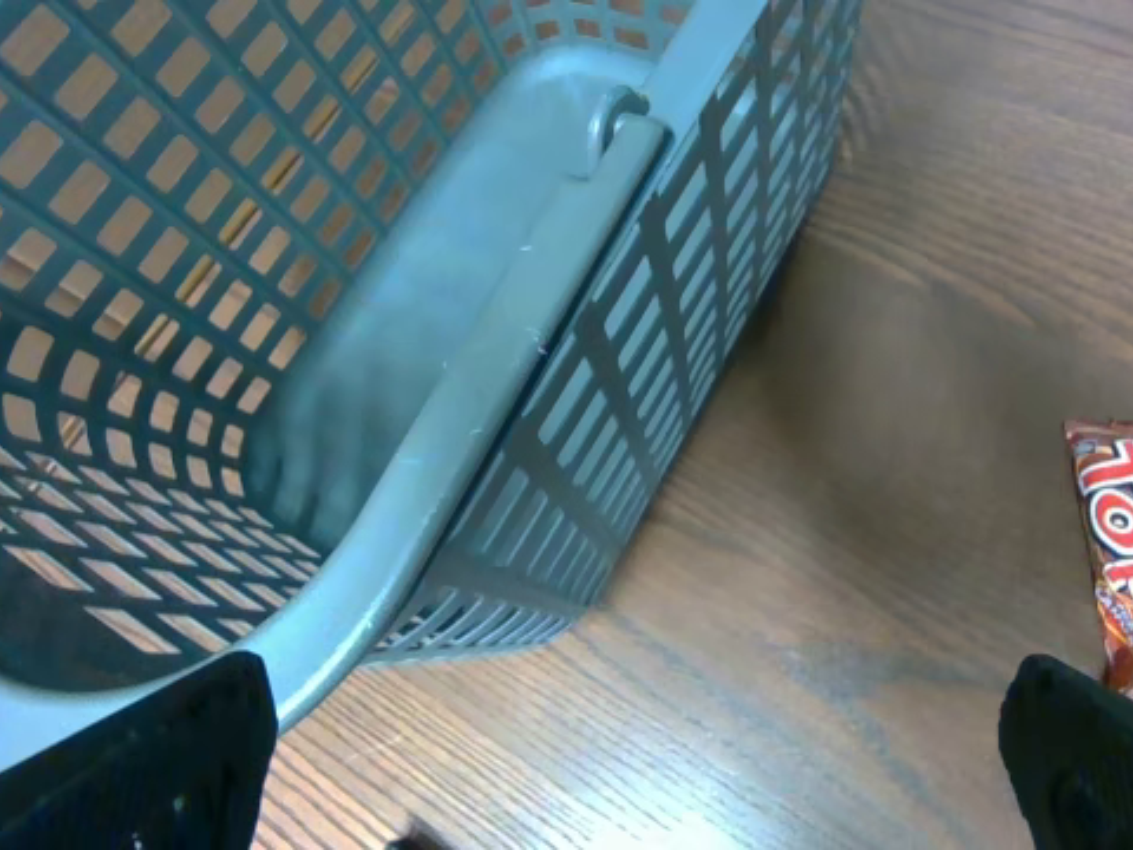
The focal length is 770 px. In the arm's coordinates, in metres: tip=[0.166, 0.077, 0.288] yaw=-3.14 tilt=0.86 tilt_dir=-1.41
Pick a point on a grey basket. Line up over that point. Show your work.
Grey basket: at (324, 256)
Going straight down, the gripper lands at: (740, 732)
Gap right in the image ≈ -0.225 m
Gap up in the image ≈ 0.254 m
Image right, in the arm's axes = (cos(yaw), sin(yaw)) = (cos(-3.14), sin(-3.14)) = (-1.000, -0.002)
Image up, in the arm's axes = (-sin(yaw), cos(yaw)) = (0.002, -1.000)
Move = gap right · image right + gap up · image up = -0.225 · (-1.000, -0.002) + 0.254 · (0.002, -1.000) = (0.226, -0.254) m
New position = tip + move = (0.166, 0.077) + (0.226, -0.254) = (0.392, -0.177) m
Distance to move = √(0.226² + (-0.254)²) = 0.340 m
Lined up to begin with (within 0.02 m)? 0.340 ≥ 0.02, so no
